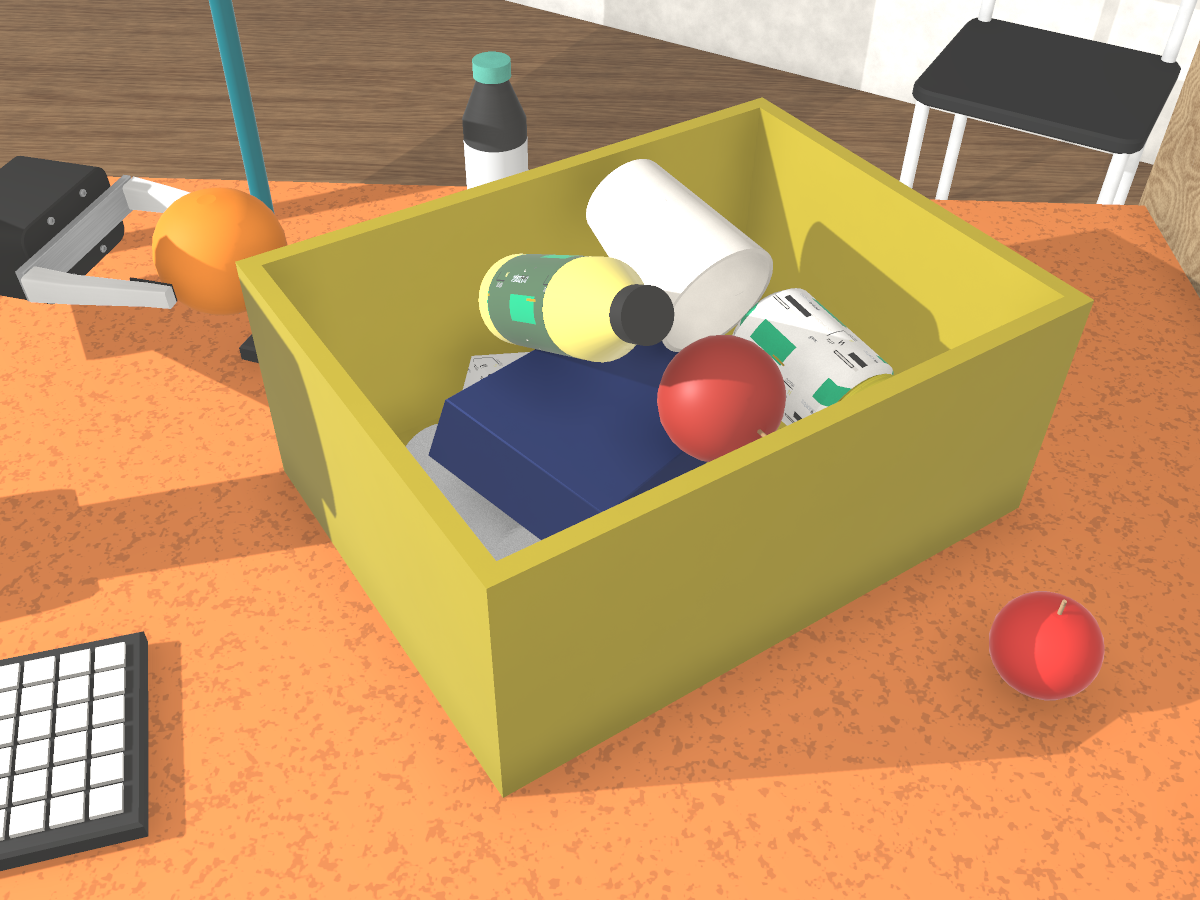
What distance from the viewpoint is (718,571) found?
24.18 inches

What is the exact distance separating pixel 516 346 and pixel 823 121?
2.524 m

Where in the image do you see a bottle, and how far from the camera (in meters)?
(573, 305), 0.605 meters

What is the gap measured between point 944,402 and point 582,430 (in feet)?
0.658

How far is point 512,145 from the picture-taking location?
0.942m

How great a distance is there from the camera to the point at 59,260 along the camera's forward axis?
2.414 feet

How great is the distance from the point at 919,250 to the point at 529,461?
1.018ft

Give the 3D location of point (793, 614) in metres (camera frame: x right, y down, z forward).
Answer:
(0.114, 0.097, 0.693)

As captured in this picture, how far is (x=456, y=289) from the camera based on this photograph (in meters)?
0.785

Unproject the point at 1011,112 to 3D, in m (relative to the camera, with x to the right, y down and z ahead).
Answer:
(0.773, -0.634, 2.208)

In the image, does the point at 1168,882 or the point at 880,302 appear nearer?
the point at 1168,882

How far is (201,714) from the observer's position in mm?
661

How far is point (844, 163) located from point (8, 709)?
611 mm

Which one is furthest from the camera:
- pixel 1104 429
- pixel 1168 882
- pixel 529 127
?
pixel 529 127

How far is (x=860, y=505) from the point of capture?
0.661 m

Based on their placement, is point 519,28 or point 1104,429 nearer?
point 1104,429

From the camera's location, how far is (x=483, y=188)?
0.758m

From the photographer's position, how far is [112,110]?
313.8 centimetres
